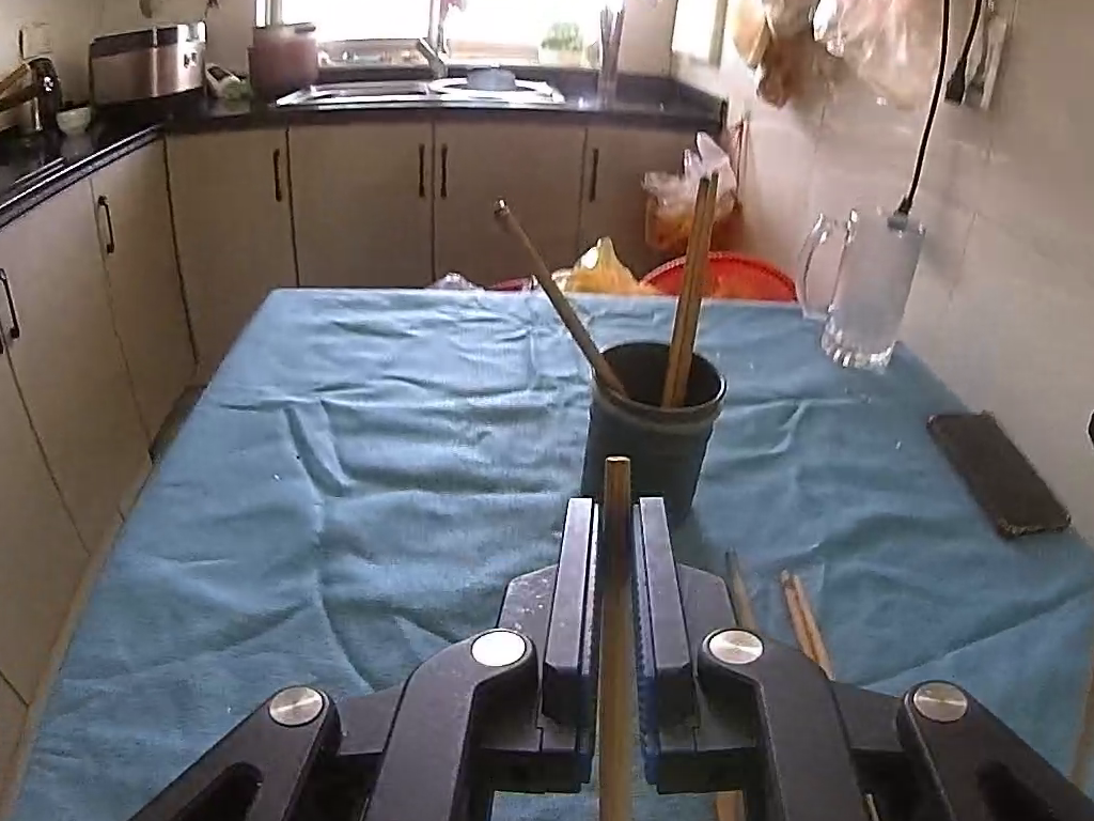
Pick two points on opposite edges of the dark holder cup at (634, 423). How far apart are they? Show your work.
Real size ≈ 7.2 cm
Opposite edges: (590, 410), (706, 445)
Size in the image = √((706 − 590)² + (445 − 410)²) = 121 px
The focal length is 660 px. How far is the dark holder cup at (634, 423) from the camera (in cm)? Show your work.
Depth = focal length × real size ÷ size in the image = 660 × 7.2 ÷ 121 = 39.3 cm
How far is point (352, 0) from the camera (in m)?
1.810
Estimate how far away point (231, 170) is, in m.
1.394
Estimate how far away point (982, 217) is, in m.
0.709
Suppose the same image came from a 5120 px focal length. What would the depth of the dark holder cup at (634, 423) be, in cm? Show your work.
Depth = focal length × real size ÷ size in the image = 5120 × 7.2 ÷ 121 = 304.7 cm
